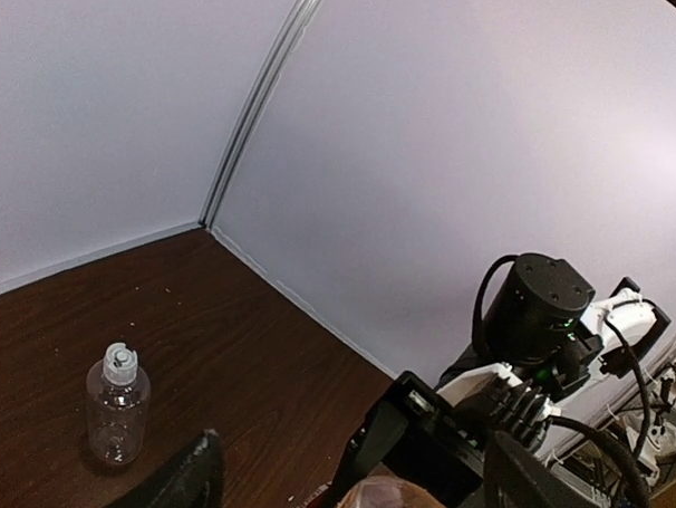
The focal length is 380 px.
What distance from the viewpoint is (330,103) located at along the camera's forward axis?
2.378 ft

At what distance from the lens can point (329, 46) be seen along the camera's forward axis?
0.695m

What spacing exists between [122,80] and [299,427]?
602 mm

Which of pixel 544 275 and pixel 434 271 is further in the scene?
pixel 434 271

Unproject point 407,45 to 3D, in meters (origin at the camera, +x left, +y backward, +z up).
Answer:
(-0.130, -0.635, 0.400)

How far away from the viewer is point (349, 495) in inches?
4.75

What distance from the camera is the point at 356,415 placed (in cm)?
61.5

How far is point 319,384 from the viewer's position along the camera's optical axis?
641mm

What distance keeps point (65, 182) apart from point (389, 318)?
668mm

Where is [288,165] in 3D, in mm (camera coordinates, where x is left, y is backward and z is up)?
(108, -796, 191)

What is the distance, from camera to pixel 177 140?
0.660 meters

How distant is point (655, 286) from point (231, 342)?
799 millimetres

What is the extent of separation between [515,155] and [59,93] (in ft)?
2.413

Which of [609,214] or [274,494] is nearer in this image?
[274,494]

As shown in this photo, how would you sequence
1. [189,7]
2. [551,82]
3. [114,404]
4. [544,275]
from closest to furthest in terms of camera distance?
[544,275] < [114,404] < [189,7] < [551,82]

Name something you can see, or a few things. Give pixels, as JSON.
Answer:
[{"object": "clear bottle", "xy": [117, 411]}]

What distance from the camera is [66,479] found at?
0.977ft

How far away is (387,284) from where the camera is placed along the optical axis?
76.7 cm
